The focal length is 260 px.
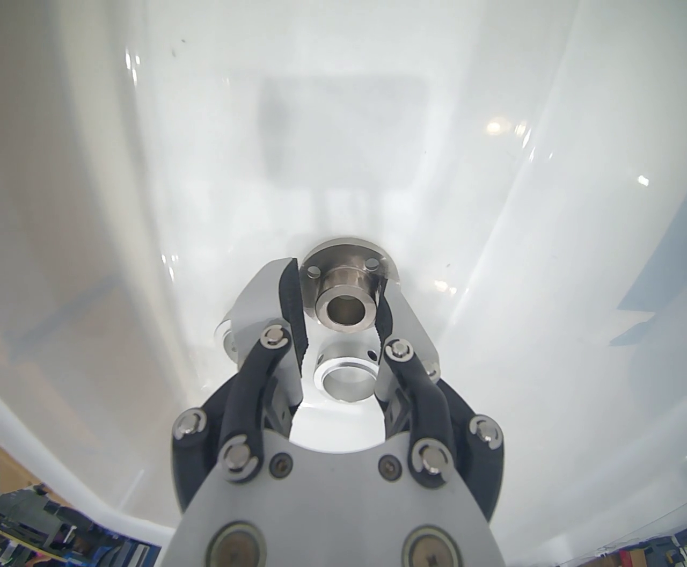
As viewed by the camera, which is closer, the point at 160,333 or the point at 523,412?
the point at 160,333

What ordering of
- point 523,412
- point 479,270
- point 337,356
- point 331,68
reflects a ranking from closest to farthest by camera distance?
point 331,68 < point 479,270 < point 337,356 < point 523,412

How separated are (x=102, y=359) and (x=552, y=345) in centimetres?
26.3

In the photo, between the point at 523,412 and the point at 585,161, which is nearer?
the point at 585,161

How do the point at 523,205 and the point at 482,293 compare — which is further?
the point at 482,293

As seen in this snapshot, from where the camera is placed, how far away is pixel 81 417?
119 millimetres

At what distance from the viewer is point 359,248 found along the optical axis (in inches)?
4.96

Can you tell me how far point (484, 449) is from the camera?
6.6 cm

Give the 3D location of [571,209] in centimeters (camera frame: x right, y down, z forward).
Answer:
(10.9, -3.6, 11.2)

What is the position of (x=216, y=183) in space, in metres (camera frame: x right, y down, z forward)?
(-0.056, -0.049, 0.120)

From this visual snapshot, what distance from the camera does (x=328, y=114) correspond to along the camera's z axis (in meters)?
0.10

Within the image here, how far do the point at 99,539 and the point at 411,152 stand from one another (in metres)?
4.48

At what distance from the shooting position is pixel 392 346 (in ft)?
0.30

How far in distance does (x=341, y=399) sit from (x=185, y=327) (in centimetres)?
11.8

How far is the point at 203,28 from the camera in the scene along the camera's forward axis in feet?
0.29

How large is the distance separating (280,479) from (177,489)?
0.092 ft

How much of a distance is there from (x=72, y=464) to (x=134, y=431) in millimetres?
45

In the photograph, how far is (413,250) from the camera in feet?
0.43

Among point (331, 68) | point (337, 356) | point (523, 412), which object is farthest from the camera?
point (523, 412)

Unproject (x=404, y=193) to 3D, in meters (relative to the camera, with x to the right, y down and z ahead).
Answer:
(0.032, -0.043, 0.116)

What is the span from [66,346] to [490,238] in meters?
0.21

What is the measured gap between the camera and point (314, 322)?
0.523 ft

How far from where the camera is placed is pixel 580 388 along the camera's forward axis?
17.5cm
